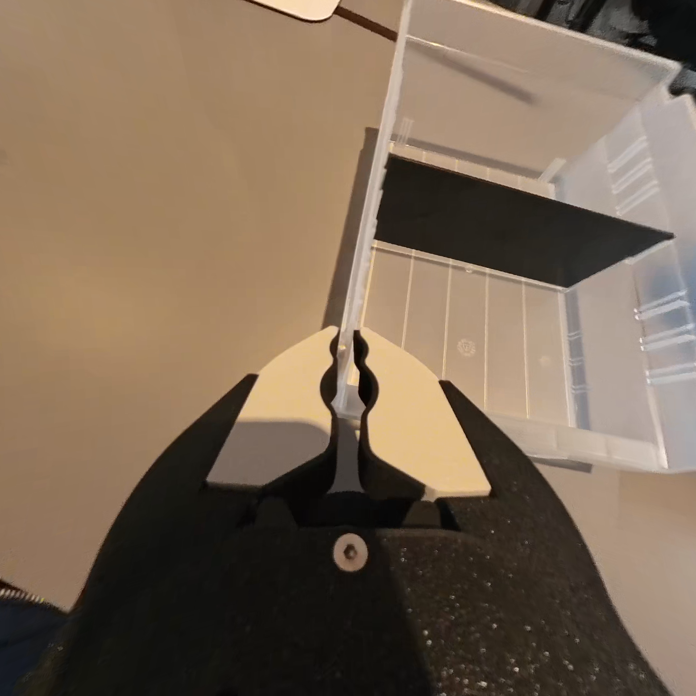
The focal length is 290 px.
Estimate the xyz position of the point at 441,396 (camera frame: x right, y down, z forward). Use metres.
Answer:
(0.029, 0.015, 0.090)

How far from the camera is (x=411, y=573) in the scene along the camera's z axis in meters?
0.048

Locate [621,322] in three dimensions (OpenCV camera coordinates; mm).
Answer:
(204, -19, 217)

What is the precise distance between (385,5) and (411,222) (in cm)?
36.8

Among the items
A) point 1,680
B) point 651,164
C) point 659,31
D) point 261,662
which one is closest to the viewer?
point 261,662

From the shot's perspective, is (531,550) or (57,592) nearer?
(531,550)

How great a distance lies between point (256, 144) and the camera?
0.898ft

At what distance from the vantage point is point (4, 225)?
0.216 m

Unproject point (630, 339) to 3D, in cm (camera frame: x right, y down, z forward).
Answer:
(20.3, -0.6, 21.0)

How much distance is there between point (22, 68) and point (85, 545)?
40.5 cm

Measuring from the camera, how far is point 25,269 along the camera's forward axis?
20.9 cm

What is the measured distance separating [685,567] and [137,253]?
462mm

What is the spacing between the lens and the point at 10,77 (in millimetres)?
259

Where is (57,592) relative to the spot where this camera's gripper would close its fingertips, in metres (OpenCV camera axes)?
(-0.157, 0.139, 0.012)

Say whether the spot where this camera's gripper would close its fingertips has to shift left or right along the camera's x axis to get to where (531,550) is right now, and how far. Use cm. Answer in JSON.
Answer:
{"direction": "right", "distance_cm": 3.4}

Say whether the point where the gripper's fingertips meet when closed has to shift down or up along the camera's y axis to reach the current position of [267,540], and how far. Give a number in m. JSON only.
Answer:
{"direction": "down", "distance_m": 0.042}

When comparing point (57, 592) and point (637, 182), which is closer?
point (57, 592)

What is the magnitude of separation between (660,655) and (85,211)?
51.0 cm

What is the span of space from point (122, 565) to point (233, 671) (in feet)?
0.090

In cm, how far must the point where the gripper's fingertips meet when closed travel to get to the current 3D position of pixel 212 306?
12.9

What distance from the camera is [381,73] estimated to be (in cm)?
33.0

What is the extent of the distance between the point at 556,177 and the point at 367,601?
0.395m

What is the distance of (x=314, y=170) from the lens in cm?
27.4

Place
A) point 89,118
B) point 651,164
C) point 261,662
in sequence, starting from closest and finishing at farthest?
point 261,662 < point 651,164 < point 89,118

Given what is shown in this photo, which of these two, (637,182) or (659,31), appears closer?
(637,182)

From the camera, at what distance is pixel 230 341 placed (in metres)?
0.213

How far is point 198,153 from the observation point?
26.1 centimetres
